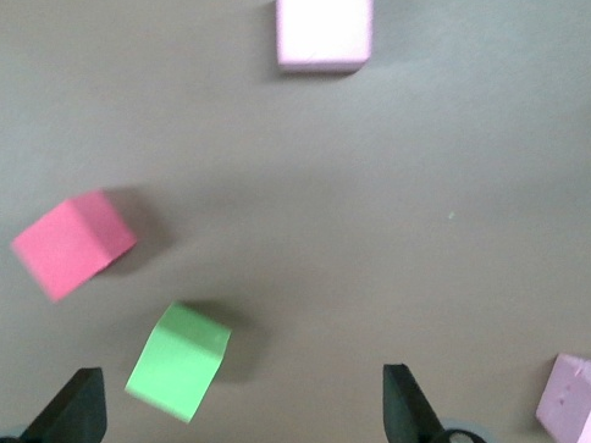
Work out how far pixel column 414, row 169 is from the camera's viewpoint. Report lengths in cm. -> Approximately 40.0 centimetres.
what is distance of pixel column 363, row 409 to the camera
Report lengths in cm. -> Approximately 44.6 centimetres.
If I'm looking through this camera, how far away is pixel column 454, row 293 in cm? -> Approximately 42.0 centimetres.
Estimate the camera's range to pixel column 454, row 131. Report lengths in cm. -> Approximately 39.2 centimetres.
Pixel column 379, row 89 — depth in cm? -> Approximately 38.8 centimetres.
